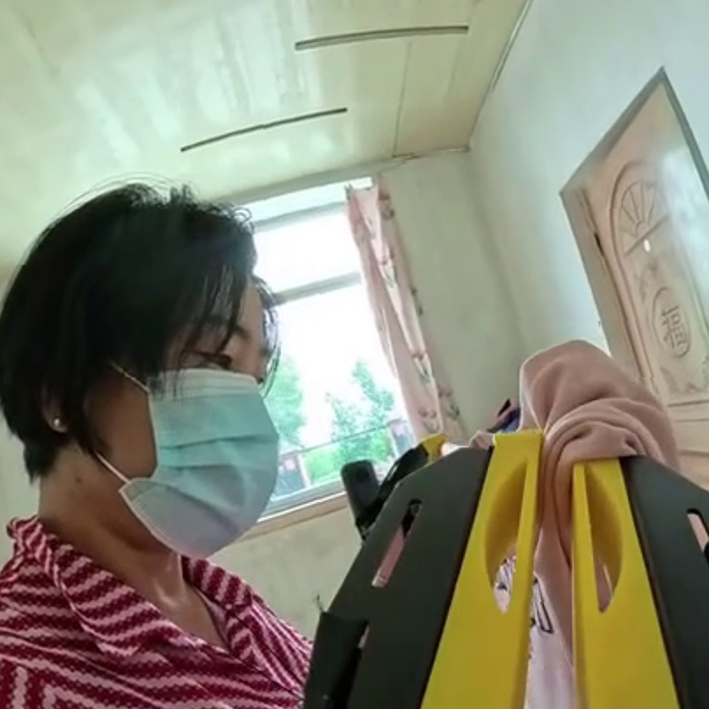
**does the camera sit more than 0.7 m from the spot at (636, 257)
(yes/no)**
yes

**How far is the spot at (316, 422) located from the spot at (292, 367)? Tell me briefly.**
Approximately 0.38 m.

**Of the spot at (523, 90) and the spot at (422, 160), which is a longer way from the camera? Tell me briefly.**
Probably the spot at (422, 160).

